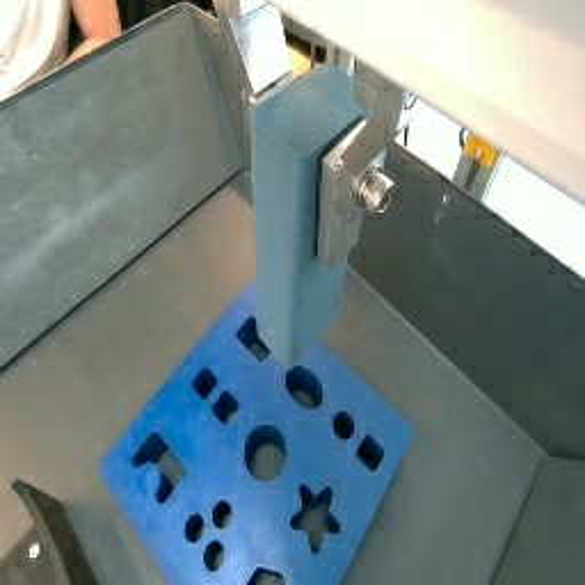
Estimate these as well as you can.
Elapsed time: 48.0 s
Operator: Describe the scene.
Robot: A blue board with cut-out holes of various shapes, including a star and circles, lies on a grey surface with raised sides. Above it is a grey-blue rectangular block held between metal pieces. Part of a person is visible in the top left corner.
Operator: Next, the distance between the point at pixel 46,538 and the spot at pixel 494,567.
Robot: About 423 millimeters.
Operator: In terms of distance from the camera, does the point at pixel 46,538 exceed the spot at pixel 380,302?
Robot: Nope.
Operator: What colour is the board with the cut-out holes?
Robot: Bright blue
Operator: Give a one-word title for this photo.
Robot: Workspace
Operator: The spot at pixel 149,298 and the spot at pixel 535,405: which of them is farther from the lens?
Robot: The spot at pixel 149,298.
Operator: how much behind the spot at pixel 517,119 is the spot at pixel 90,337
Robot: About 404 millimeters.
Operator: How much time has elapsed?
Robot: The elapsed time is 48.0 seconds.
